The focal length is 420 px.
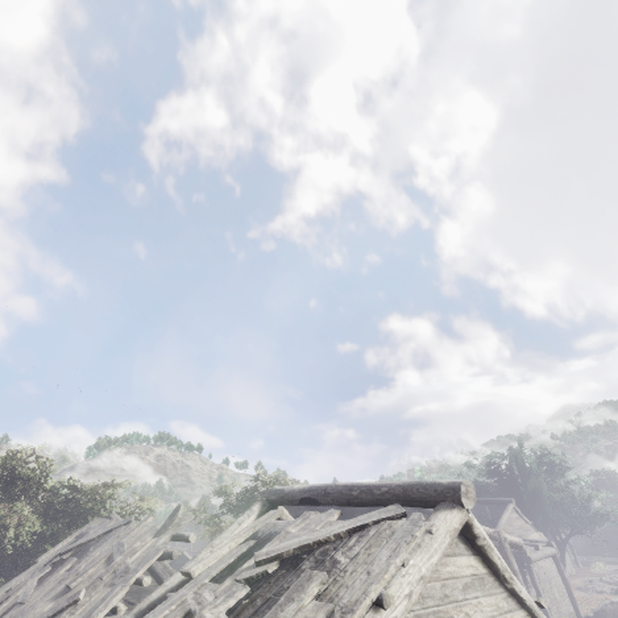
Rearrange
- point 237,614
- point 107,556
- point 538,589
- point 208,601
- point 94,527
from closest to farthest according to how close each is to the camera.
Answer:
point 237,614 < point 208,601 < point 107,556 < point 94,527 < point 538,589

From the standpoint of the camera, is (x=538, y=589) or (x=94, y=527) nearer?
(x=94, y=527)

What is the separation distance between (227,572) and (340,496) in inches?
103

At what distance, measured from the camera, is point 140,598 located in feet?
47.8

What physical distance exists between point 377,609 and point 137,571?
23.3ft

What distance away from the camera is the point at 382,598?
4750 millimetres

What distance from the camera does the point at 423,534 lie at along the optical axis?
591cm

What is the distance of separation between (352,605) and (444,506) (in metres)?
2.46

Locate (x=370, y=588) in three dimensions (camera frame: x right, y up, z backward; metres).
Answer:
(0.72, -3.45, -4.85)

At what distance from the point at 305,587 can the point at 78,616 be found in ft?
22.6

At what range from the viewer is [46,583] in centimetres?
1071

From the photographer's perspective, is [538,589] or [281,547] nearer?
[281,547]

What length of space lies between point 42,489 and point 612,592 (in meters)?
46.8

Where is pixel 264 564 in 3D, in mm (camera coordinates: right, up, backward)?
(-726, -4103, -6165)

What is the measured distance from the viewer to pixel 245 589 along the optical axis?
5.63 m

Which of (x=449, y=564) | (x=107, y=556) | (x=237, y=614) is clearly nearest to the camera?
(x=237, y=614)

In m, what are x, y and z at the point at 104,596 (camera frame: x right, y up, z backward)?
(-4.71, -6.72, -8.58)

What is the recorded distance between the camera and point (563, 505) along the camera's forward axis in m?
40.5

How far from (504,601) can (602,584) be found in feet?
147

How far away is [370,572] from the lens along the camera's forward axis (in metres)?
5.20

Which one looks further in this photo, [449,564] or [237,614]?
[449,564]

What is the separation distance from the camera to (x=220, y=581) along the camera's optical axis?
6289 millimetres

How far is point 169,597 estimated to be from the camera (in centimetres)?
623
